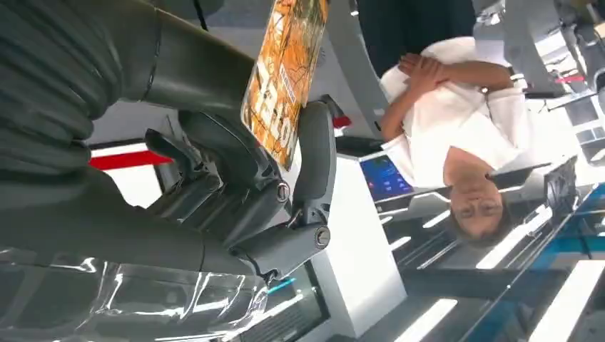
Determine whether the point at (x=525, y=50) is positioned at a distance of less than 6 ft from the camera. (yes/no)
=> No.
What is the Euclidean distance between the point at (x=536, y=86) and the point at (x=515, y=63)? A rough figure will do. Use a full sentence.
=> The Euclidean distance from the point at (x=536, y=86) to the point at (x=515, y=63) measures 1 ft.
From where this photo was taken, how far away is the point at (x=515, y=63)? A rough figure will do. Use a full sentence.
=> Relative to the camera, the point at (x=515, y=63) sits at a depth of 10 ft.
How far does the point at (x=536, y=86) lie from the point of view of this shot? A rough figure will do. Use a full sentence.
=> Looking through the camera, the point at (x=536, y=86) is about 10 ft away.
